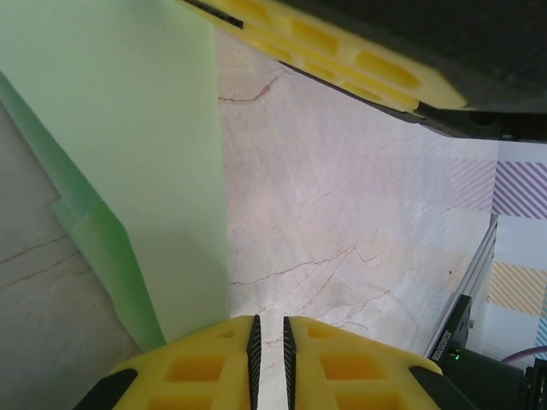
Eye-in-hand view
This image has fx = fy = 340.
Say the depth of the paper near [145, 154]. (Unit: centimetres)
Approximately 7.2cm

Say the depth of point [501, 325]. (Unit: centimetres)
Approximately 59.8cm

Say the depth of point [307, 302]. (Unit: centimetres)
Approximately 13.1cm

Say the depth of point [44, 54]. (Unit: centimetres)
Approximately 5.6cm

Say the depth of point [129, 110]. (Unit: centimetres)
Approximately 6.8cm

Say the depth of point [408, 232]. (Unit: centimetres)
Approximately 21.2cm

